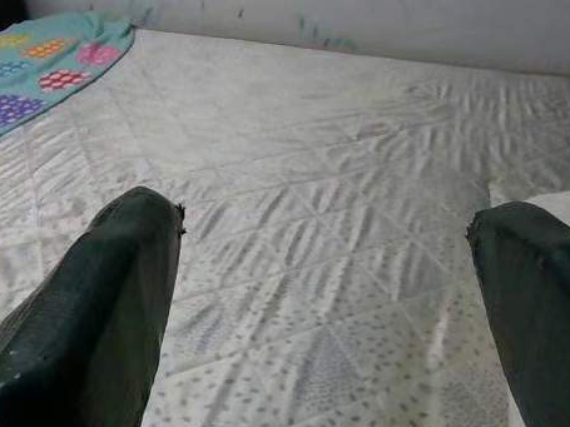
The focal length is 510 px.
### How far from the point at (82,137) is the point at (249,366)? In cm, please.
about 60.0cm

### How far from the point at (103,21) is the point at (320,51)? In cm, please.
about 63.3cm

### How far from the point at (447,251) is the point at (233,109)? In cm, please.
about 53.4cm

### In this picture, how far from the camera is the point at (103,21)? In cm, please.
about 142.3cm

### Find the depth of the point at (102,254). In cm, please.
about 7.1cm

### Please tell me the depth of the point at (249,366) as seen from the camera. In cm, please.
about 53.9cm

